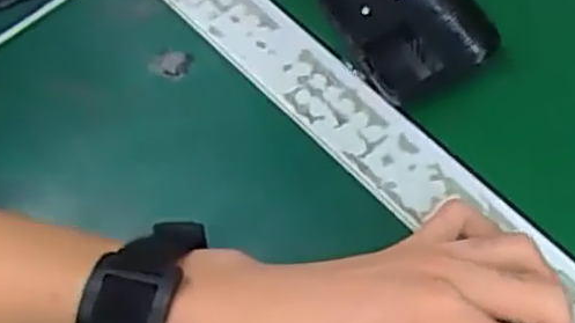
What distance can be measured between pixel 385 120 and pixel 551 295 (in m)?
0.135

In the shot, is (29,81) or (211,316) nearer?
(211,316)

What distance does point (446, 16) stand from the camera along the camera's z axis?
412 mm

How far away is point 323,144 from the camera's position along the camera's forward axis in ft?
1.317

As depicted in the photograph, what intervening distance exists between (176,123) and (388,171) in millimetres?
114

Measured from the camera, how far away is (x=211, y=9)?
0.451m

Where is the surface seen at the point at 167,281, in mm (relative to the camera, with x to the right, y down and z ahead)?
(-46, 47, 321)

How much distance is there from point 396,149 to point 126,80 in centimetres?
14.9

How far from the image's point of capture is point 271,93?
0.420 meters

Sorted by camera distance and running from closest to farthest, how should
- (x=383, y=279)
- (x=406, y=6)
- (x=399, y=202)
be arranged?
(x=383, y=279)
(x=399, y=202)
(x=406, y=6)

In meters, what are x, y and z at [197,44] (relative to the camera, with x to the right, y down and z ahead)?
(-0.048, -0.063, 0.439)

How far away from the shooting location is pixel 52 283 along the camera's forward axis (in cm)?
32.4

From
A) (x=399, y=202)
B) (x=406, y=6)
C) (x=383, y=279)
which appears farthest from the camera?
(x=406, y=6)

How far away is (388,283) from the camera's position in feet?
0.983

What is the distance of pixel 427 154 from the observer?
15.29 inches

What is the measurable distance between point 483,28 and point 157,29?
17.6 cm

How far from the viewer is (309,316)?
0.303 m

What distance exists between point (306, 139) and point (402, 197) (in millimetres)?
59

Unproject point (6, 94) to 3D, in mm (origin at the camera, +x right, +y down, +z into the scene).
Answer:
(-145, -35, 440)

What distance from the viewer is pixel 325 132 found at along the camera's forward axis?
405mm

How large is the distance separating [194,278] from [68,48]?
18.5 cm

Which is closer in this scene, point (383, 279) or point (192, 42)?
point (383, 279)

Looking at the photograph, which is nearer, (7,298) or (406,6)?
(7,298)
